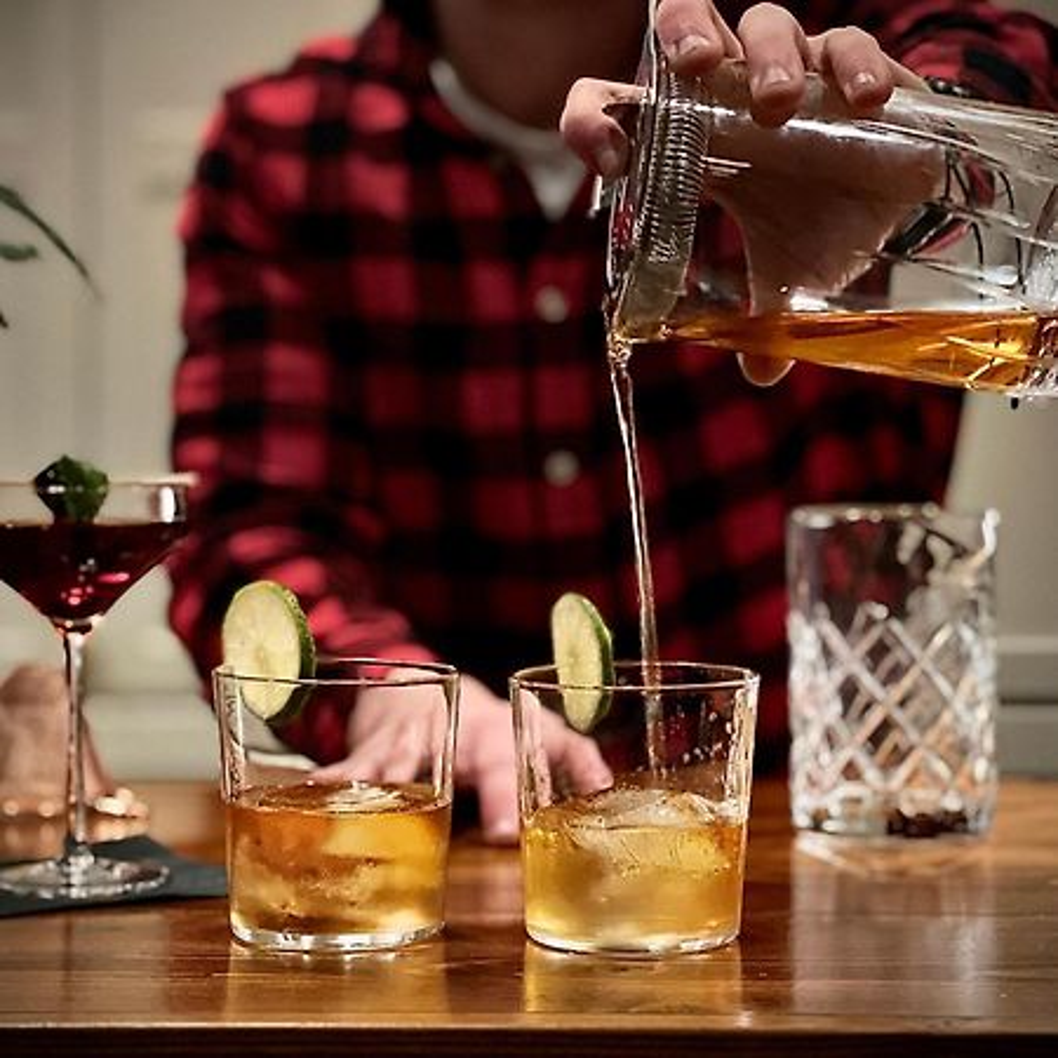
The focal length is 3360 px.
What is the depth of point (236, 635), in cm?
110.6
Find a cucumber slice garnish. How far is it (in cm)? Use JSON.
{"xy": [269, 647], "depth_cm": 108.9}
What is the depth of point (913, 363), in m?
1.11
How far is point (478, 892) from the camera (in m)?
1.14
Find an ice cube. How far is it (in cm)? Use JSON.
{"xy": [650, 831], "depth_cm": 103.7}
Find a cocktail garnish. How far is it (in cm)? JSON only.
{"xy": [581, 659], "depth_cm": 108.4}
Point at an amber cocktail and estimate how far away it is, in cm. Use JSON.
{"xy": [337, 819], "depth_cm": 104.0}
